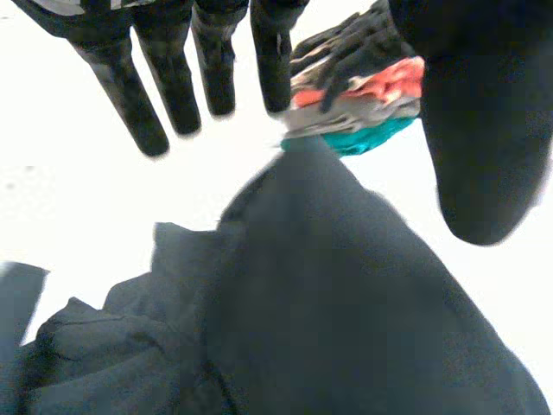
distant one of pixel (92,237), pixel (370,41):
pixel (92,237)
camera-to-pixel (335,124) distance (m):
0.573
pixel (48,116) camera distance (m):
0.577
